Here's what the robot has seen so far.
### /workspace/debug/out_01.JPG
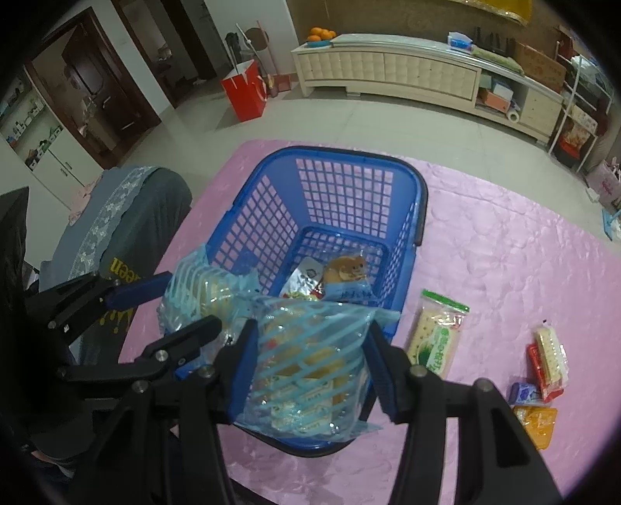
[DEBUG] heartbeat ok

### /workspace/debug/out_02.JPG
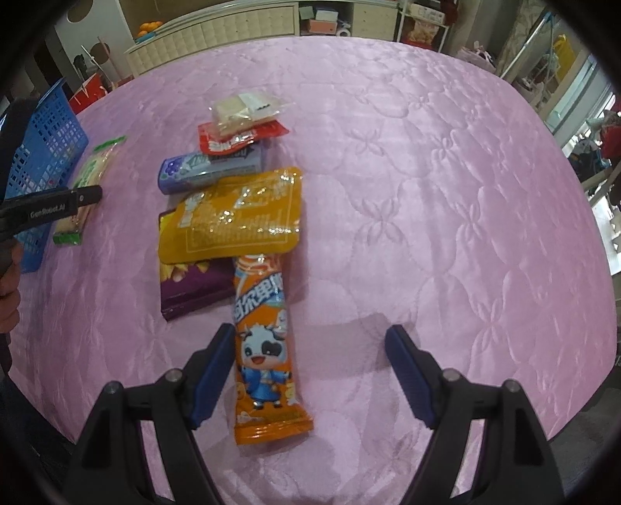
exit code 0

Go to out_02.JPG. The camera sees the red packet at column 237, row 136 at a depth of 13 centimeters.
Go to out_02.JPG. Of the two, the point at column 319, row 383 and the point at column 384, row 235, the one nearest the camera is the point at column 319, row 383.
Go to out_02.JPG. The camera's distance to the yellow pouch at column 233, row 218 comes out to 12 centimeters.
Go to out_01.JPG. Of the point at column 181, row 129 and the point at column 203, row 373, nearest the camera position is the point at column 203, row 373.
